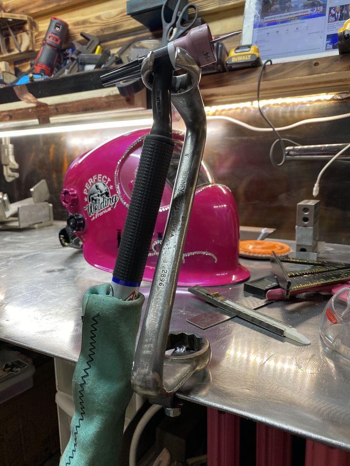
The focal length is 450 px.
From the lens, the pink welding helmet at pixel <112, 200> is about 74 cm away.
From the lens, the black knurled torch grip at pixel <143, 208> is about 36 cm away.
From the lens, the surface at <334, 343> is about 45 cm away.
